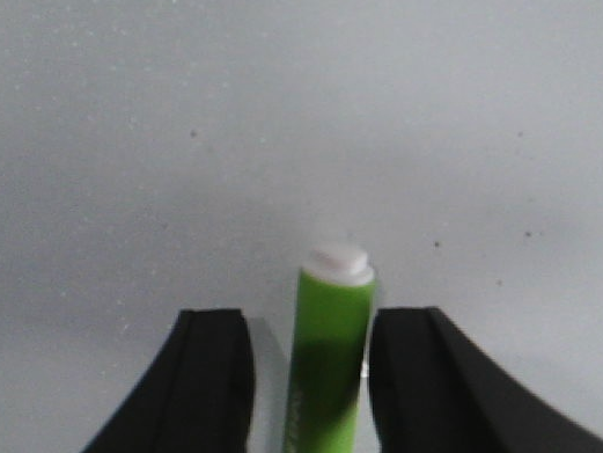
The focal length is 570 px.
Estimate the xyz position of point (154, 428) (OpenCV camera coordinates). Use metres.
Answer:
(-0.021, 0.028, 0.082)

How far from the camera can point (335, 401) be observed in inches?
4.67

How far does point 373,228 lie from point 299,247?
1.7cm

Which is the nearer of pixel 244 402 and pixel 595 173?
pixel 244 402

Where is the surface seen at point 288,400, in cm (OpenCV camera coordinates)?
(-0.3, 3.7, 12.3)

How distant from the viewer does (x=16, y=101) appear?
0.12m

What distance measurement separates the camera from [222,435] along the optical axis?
0.270ft

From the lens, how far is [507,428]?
0.08m

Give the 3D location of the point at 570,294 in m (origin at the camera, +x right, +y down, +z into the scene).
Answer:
(0.061, 0.015, 0.132)

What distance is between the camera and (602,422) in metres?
0.14

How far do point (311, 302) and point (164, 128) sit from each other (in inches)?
1.89

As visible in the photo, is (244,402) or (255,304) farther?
(255,304)

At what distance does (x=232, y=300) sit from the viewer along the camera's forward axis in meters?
0.13

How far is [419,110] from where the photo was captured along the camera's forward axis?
12.1 centimetres

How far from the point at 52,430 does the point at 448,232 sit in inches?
3.97

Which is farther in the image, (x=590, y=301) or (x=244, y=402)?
(x=590, y=301)

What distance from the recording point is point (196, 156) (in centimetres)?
12.2

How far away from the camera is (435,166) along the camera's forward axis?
0.407 feet

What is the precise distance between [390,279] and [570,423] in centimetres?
5.5

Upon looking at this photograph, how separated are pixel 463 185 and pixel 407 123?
0.73 inches

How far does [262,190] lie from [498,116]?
0.175ft
